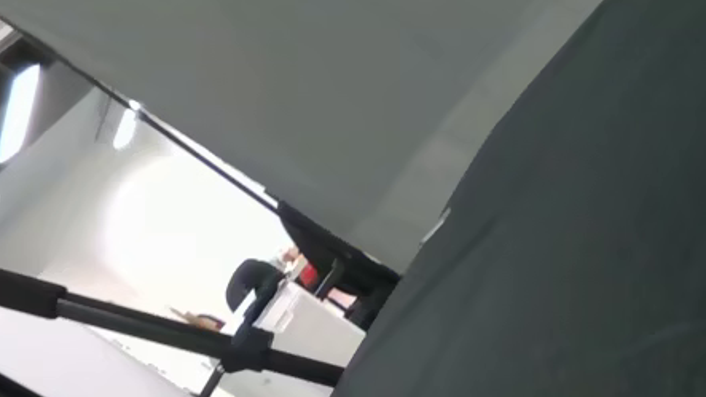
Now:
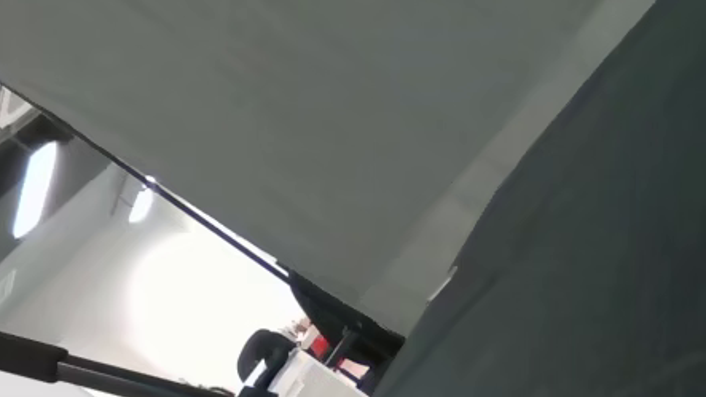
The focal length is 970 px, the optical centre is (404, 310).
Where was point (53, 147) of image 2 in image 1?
[36, 70]
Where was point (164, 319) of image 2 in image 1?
[152, 247]
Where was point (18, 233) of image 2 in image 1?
[1, 158]
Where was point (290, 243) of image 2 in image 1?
[286, 176]
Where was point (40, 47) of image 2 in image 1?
out of view
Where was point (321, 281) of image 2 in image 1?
[311, 213]
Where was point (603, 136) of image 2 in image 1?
[597, 86]
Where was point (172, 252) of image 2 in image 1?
[156, 177]
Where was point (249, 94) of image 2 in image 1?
[238, 22]
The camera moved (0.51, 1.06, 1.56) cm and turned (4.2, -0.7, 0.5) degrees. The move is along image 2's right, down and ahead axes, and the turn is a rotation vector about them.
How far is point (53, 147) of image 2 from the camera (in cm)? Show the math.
In image 1: (36, 70)
Lens distortion: small
Without the rotation = (36, 70) rotated by (-4.2, 0.7, -0.5) degrees = (53, 148)
Disparity in y = 148 − 147 = 1 px, too small to triangulate
Depth by eye ≈ 733.0 cm
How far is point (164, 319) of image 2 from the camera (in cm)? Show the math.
In image 1: (152, 247)
Lens distortion: small
Without the rotation = (152, 247) rotated by (-4.2, 0.7, -0.5) degrees = (165, 320)
Disparity in x = 165 − 164 = 1 px, too small to triangulate
Depth by eye ≈ 716.6 cm
